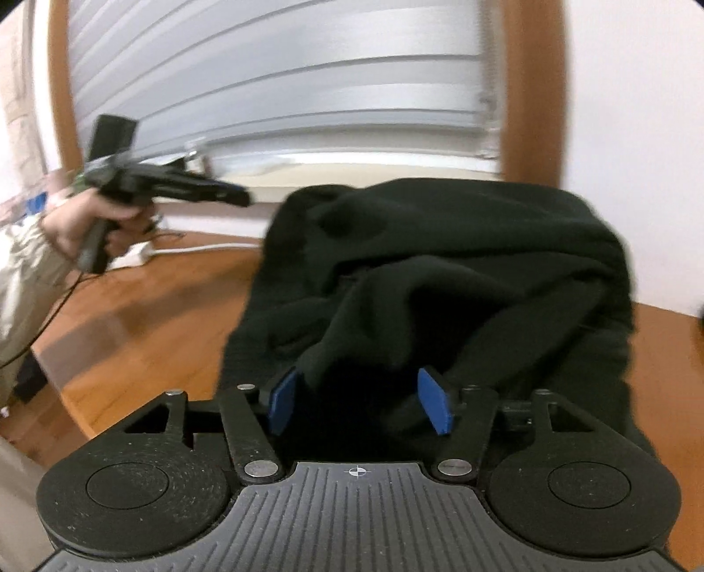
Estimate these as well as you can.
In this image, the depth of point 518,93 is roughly 27.7 cm.
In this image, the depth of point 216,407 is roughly 8.3 cm.
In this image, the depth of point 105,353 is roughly 33.3 cm.
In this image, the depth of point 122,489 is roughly 4.2 cm.
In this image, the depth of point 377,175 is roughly 39.7 cm.
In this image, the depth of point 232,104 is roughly 47.4 cm.
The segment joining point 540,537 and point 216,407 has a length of 8.5 cm.
